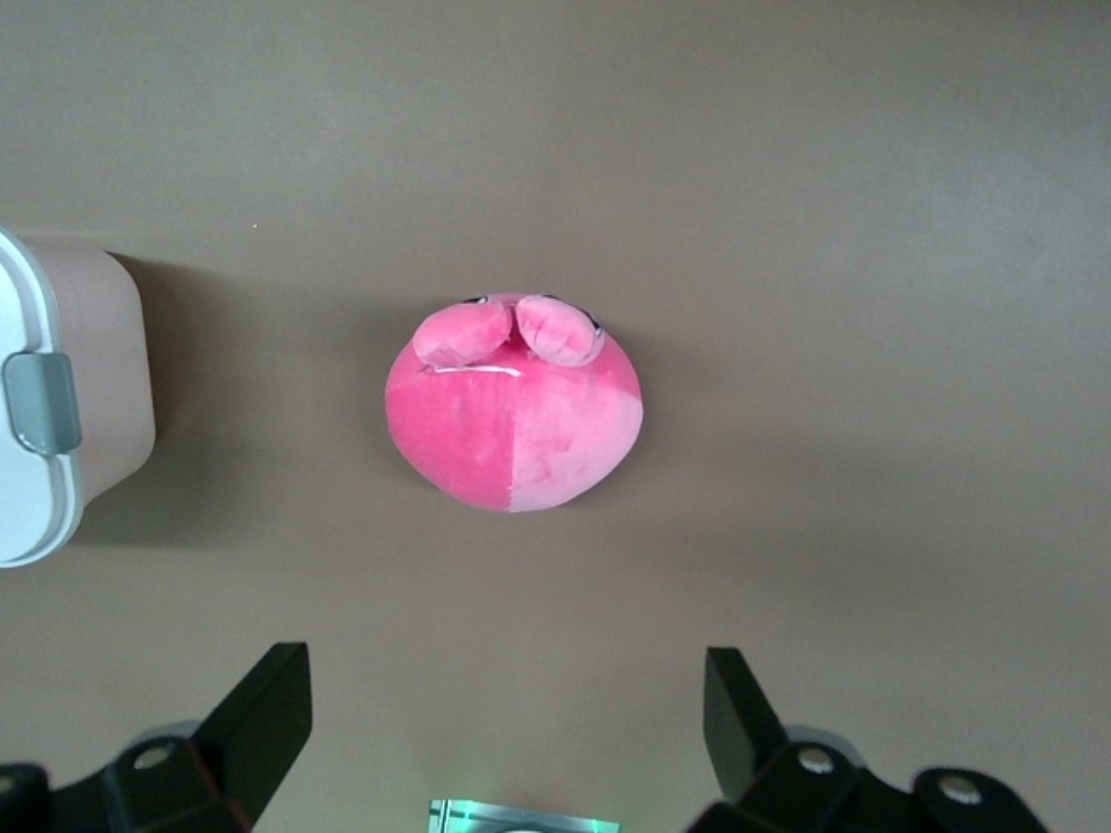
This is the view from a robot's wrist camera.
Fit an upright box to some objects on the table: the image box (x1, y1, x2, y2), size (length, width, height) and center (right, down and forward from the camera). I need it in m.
1. pink plush toy: [385, 293, 642, 512], [0.159, 0.157, 0.167], [-0.026, -0.012, 0.483] m

